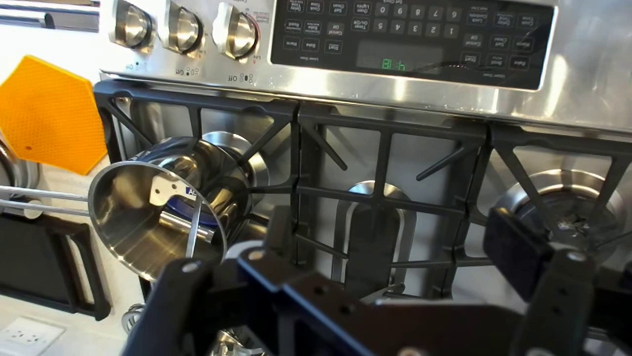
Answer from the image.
| the spot at pixel (x=538, y=58) camera distance | 37 centimeters. |
| the spot at pixel (x=520, y=81)/the spot at pixel (x=91, y=263) farther from lens | The spot at pixel (x=91, y=263). |
| est. distance the spot at pixel (x=453, y=227) to the spot at pixel (x=538, y=58) | 21 centimeters. |
| extra depth of the spot at pixel (x=116, y=187) over the spot at pixel (x=297, y=317) | 35 centimeters. |
